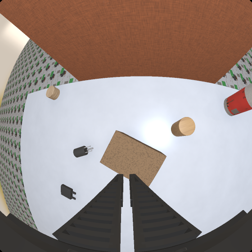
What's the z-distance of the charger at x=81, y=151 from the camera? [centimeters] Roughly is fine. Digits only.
26
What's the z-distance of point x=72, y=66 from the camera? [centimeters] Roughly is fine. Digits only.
64
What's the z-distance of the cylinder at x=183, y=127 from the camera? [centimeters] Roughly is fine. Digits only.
19
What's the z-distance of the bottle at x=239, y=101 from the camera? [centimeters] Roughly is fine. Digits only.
16
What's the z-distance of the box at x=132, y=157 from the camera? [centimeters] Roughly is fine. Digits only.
20
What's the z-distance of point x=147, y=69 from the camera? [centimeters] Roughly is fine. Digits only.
68
